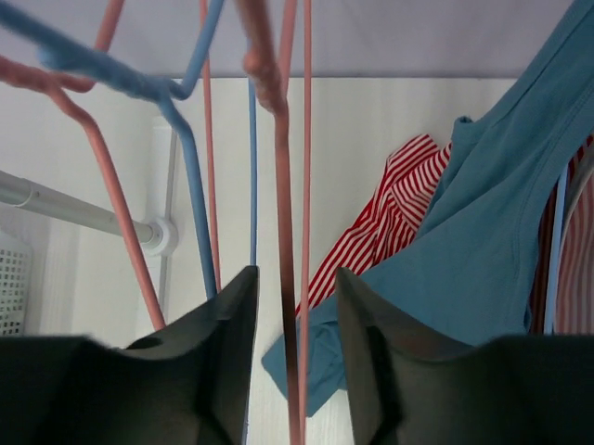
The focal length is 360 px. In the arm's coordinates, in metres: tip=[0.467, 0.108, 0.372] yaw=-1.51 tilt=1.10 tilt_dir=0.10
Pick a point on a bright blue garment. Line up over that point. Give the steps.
Bright blue garment: at (462, 278)
Spot straight below the gripper: (324, 298)
Offset right in the picture ≈ 0.121 m
Offset up in the picture ≈ 0.009 m
Picture right, in the arm's axes = (cos(yaw), sin(yaw)) = (cos(-1.51), sin(-1.51)) = (0.061, -0.998)
Picture up, in the arm's axes = (-sin(yaw), cos(yaw)) = (0.998, 0.061)
Move = offset right · picture right + offset up · picture up = 0.121 · (0.061, -0.998) + 0.009 · (0.998, 0.061) = (0.016, -0.120) m
Goal = tip + move = (0.467, 0.108) + (0.016, -0.120) = (0.483, -0.012) m
Length of the move = √(0.016² + (-0.120)²) = 0.121 m
Lined up before moving (within 0.02 m)? 0.121 ≥ 0.02, so no
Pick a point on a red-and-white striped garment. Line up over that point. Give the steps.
Red-and-white striped garment: at (386, 226)
Spot straight below the gripper: (324, 298)
Offset right in the picture ≈ 0.086 m
Offset up in the picture ≈ 0.093 m
Picture right, in the arm's axes = (cos(yaw), sin(yaw)) = (cos(-1.51), sin(-1.51)) = (0.061, -0.998)
Picture up, in the arm's axes = (-sin(yaw), cos(yaw)) = (0.998, 0.061)
Move = offset right · picture right + offset up · picture up = 0.086 · (0.061, -0.998) + 0.093 · (0.998, 0.061) = (0.098, -0.080) m
Goal = tip + move = (0.467, 0.108) + (0.098, -0.080) = (0.565, 0.028) m
Length of the move = √(0.098² + (-0.080)²) = 0.127 m
Lined up before moving (within 0.02 m)? 0.127 ≥ 0.02, so no
